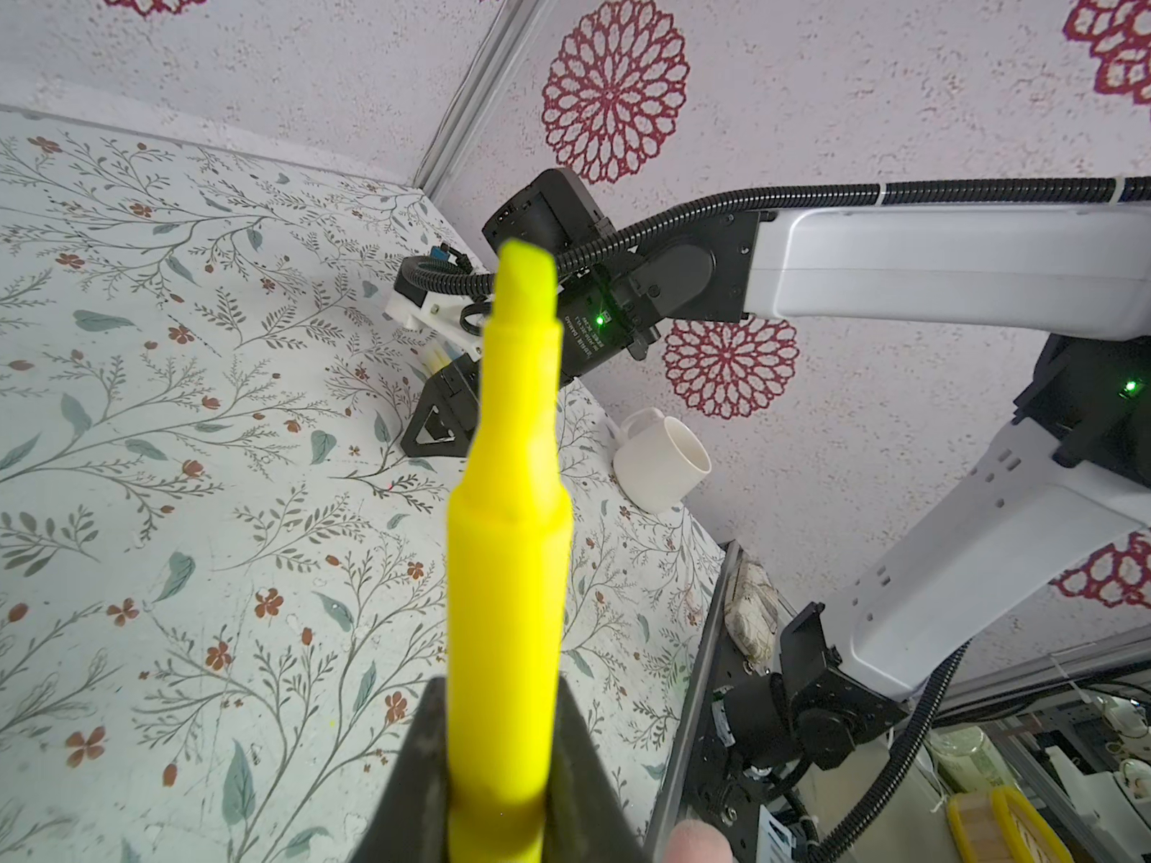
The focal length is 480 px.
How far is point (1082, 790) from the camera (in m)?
0.920
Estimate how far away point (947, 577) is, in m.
0.307
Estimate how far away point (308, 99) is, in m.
0.586
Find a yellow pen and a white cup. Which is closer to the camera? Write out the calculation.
Yellow pen: at (519, 516), depth ≈ 5.6 cm
White cup: at (663, 465), depth ≈ 57.8 cm
Compare the depths: 5.6 < 57.8
Closer: yellow pen
